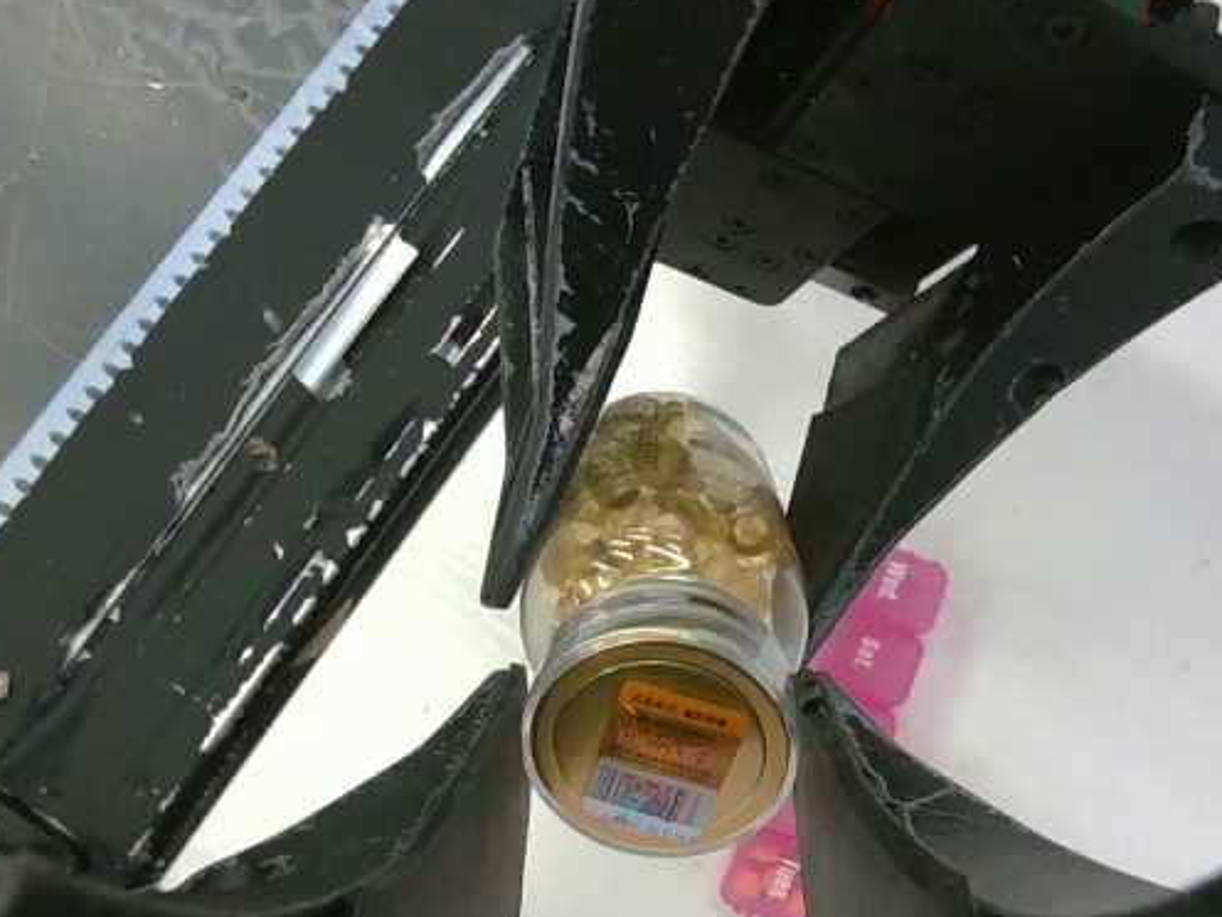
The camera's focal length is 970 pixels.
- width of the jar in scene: 4.9 cm.
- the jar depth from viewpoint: 13.0 cm.
